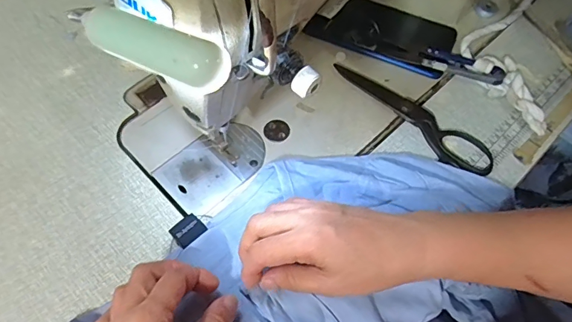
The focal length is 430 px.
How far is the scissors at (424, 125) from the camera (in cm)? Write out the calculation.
Opposite edges: (333, 66), (493, 160)
Real span across the view ≈ 17.8 cm
Apparent span = √((493 − 333)² + (160 − 66)²) = 186 px
Distance from the camera = focal length × real span ÷ apparent span = 430 × 17.8 ÷ 186 = 41.2 cm
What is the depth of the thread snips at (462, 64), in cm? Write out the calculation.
Opposite edges: (418, 53), (504, 78)
Real span across the view ≈ 9.0 cm
Apparent span = √((504 − 418)² + (78 − 53)²) = 90 px
Distance from the camera = focal length × real span ÷ apparent span = 430 × 9.0 ÷ 90 = 43.0 cm
